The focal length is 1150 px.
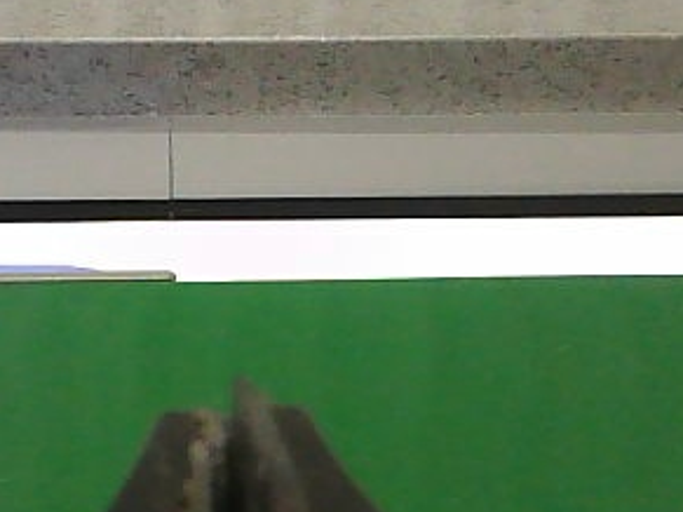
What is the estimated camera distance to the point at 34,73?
526 millimetres

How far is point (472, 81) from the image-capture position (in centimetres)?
55.0

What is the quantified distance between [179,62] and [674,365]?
10.88 inches

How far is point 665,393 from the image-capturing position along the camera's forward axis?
33.8cm

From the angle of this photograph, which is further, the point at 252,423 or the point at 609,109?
the point at 609,109

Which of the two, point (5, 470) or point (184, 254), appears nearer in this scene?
point (5, 470)

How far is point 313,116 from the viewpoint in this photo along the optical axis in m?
0.552

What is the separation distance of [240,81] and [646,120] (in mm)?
195

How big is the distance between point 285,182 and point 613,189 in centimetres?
16.2

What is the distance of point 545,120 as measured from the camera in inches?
22.24

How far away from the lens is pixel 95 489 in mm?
292

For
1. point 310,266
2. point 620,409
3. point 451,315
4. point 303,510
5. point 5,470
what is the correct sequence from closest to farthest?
point 303,510
point 5,470
point 620,409
point 451,315
point 310,266

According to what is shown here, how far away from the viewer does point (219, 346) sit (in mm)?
351

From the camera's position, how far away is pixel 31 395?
326 millimetres

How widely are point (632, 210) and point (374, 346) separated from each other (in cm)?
28.0

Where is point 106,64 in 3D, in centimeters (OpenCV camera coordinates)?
(-10.9, -8.9, 52.8)

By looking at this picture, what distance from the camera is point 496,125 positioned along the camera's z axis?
1.849 ft

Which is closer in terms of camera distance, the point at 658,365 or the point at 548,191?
the point at 658,365

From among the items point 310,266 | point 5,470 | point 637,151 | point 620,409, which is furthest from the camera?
point 637,151

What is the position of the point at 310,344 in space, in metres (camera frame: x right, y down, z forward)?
(-0.009, 0.027, 0.354)

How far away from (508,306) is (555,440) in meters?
0.067

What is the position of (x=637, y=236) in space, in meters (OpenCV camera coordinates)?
(0.140, -0.010, 0.571)

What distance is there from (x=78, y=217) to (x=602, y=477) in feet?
1.112
